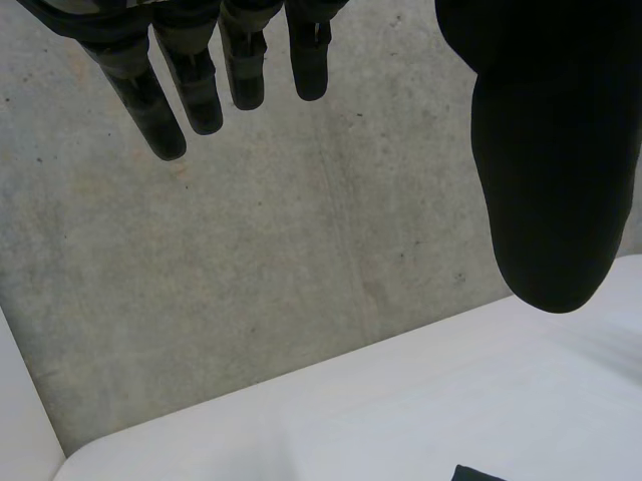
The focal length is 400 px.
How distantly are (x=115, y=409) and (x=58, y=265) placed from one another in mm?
266

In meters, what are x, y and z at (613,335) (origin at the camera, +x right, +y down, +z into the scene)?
(0.446, 0.140, 0.596)

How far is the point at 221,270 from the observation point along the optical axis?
0.685 metres

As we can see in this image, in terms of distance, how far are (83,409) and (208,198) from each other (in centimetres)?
41.8

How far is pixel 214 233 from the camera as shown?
0.674 metres

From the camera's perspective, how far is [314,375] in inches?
27.81

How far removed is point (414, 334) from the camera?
0.765 metres

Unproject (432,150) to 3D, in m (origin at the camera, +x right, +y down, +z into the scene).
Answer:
(0.209, -0.176, 0.743)

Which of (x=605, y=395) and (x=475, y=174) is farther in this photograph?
(x=475, y=174)

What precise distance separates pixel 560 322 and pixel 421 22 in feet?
1.911

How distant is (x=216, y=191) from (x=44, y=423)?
1.521 ft

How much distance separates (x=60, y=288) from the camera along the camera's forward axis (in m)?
0.632

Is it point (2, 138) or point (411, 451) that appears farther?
point (2, 138)

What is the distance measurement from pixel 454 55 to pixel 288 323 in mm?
585

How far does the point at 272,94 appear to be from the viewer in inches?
26.15

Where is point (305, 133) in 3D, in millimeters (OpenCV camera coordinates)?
(-29, -192, 685)

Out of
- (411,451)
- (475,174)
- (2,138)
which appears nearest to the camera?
(411,451)

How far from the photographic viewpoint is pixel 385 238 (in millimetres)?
746

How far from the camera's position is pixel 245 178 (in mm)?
673

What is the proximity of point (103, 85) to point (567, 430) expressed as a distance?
0.785 metres

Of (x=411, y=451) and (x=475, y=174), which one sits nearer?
(x=411, y=451)

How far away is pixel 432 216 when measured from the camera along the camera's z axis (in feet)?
2.500

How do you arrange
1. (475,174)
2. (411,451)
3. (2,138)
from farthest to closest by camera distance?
(475,174)
(2,138)
(411,451)
